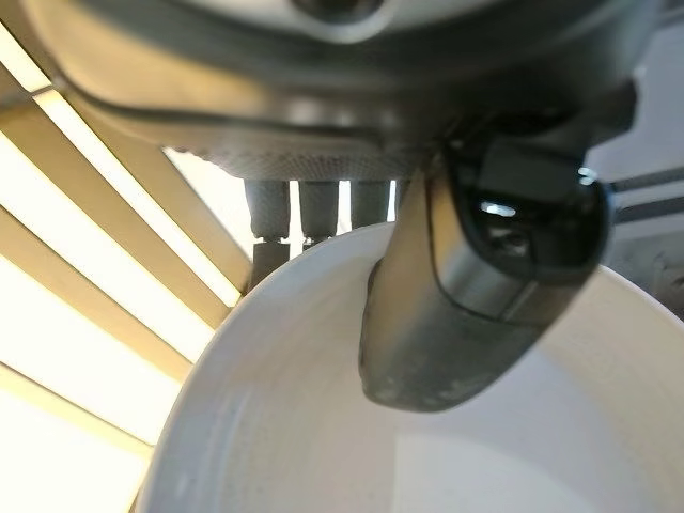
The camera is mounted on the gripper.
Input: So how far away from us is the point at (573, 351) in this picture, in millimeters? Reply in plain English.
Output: In camera coordinates, the point at (573, 351) has a depth of 109 mm.
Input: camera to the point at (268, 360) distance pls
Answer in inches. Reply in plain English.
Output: Relative to the camera, the point at (268, 360) sits at a depth of 3.3 in.
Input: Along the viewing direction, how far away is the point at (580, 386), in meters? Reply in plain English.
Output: In this image, the depth of the point at (580, 386) is roughly 0.111 m.
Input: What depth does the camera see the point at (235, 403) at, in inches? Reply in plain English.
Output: Seen from the camera, the point at (235, 403) lies at a depth of 3.1 in.
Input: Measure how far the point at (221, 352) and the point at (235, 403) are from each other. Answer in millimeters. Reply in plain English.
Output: A string stretched from the point at (221, 352) to the point at (235, 403) would measure 14 mm.
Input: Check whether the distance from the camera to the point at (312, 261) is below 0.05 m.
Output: No.
